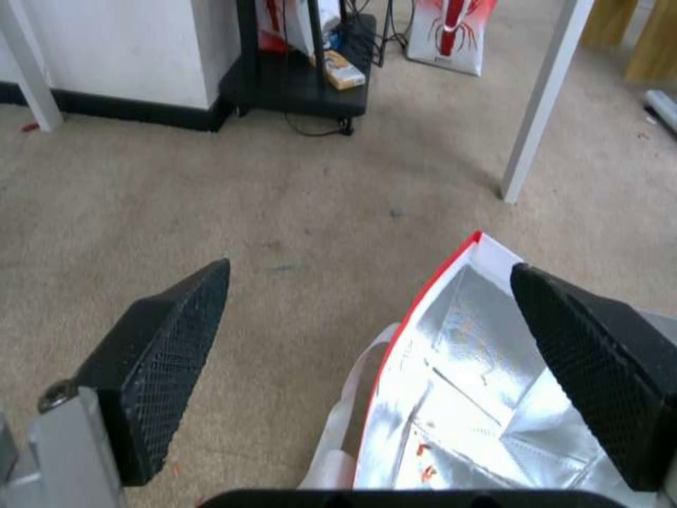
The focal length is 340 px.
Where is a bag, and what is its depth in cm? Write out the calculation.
Location: (448, 27)
Edge pixels: (413, 22), (483, 37)
Size in the image = √((483 − 413)² + (37 − 22)²) = 72 px
Actual size ≈ 25.9 cm
Depth = focal length × actual size / size in the image = 340 × 25.9 / 72 = 122.3 cm
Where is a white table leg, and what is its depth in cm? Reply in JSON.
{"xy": [549, 92], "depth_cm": 68.1}
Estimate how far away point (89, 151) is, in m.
0.855
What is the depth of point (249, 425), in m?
0.477
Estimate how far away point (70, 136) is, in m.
0.888
